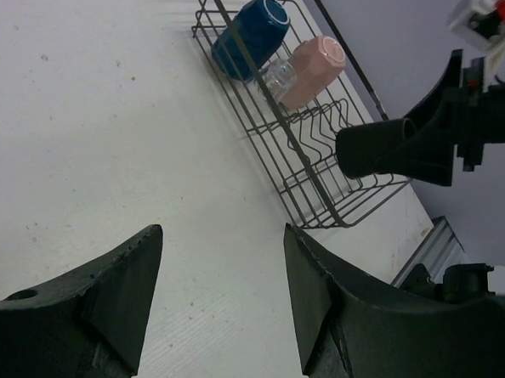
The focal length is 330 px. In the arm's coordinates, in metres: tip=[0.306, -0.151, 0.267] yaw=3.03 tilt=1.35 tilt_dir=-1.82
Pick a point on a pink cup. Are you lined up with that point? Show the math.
Pink cup: at (319, 60)
Going straight down, the gripper lands at: (101, 308)
Gap right in the image ≈ 0.226 m
Gap up in the image ≈ 0.358 m
Image right, in the arm's axes = (cos(yaw), sin(yaw)) = (cos(3.03), sin(3.03)) = (-0.994, 0.111)
Image up, in the arm's axes = (-sin(yaw), cos(yaw)) = (-0.111, -0.994)
Move = gap right * image right + gap up * image up = 0.226 * (-0.994, 0.111) + 0.358 * (-0.111, -0.994) = (-0.264, -0.331) m
New position = tip + move = (0.306, -0.151) + (-0.264, -0.331) = (0.042, -0.482) m
Distance to move = sqrt((-0.264)^2 + (-0.331)^2) = 0.423 m
Lined up (within 0.02 m)? 0.423 >= 0.02, so no
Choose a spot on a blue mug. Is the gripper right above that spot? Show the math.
Blue mug: at (262, 22)
Going straight down, the gripper lands at: (101, 308)
Gap right in the image ≈ 0.118 m
Gap up in the image ≈ 0.366 m
Image right, in the arm's axes = (cos(yaw), sin(yaw)) = (cos(3.03), sin(3.03)) = (-0.994, 0.111)
Image up, in the arm's axes = (-sin(yaw), cos(yaw)) = (-0.111, -0.994)
Move = gap right * image right + gap up * image up = 0.118 * (-0.994, 0.111) + 0.366 * (-0.111, -0.994) = (-0.158, -0.351) m
New position = tip + move = (0.306, -0.151) + (-0.158, -0.351) = (0.148, -0.502) m
Distance to move = sqrt((-0.158)^2 + (-0.351)^2) = 0.385 m
Lined up (within 0.02 m)? 0.385 >= 0.02, so no
